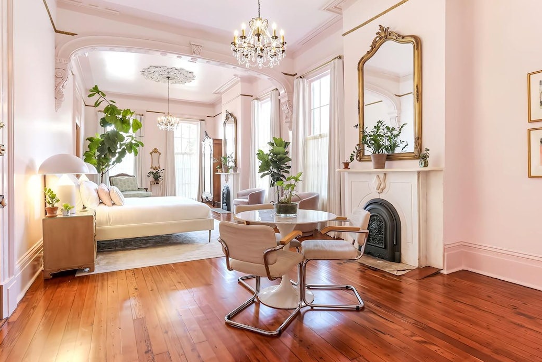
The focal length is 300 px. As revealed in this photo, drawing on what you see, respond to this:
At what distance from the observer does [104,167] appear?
21.8 ft

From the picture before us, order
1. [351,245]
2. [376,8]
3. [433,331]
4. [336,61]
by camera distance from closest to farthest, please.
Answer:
[433,331], [351,245], [376,8], [336,61]

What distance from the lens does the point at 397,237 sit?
372cm

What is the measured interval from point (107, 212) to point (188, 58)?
297cm

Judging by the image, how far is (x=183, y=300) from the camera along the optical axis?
270cm

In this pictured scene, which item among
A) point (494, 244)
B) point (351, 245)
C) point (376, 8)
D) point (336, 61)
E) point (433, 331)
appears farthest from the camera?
point (336, 61)

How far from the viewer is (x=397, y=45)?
3779 mm

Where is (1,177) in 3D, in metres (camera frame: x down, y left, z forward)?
(-0.03, 2.11, 2.30)

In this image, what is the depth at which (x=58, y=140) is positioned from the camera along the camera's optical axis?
4540 millimetres

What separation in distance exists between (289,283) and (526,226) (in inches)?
97.0

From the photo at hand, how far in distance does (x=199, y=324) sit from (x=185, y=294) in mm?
622

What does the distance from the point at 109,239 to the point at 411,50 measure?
15.4ft

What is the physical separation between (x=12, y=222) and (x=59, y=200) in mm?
1130

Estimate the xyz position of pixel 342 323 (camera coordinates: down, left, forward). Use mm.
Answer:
(1084, -544, 2290)

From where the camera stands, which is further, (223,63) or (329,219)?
(223,63)

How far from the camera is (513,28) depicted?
3045 millimetres

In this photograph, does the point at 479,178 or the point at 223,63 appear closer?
the point at 479,178

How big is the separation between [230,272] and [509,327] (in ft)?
8.40

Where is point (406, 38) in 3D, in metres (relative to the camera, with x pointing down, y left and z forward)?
(-1.74, -1.65, 3.63)

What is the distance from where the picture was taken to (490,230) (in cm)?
331

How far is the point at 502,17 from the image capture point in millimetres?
3126

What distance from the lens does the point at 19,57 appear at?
2.68 meters
